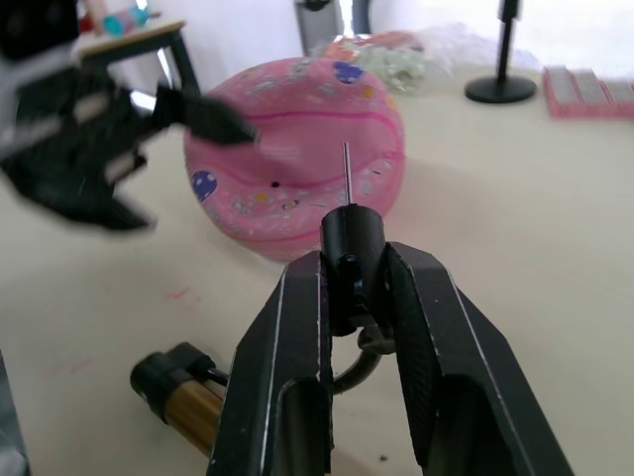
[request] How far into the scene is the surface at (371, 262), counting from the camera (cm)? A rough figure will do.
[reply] 9 centimetres
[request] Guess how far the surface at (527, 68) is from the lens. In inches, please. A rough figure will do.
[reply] 24 inches
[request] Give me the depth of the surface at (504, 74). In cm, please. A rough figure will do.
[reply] 55 centimetres
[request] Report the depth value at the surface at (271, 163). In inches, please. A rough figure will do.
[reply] 12 inches
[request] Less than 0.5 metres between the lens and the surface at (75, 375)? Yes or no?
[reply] Yes
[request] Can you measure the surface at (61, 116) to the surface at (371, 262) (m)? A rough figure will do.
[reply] 0.19 metres
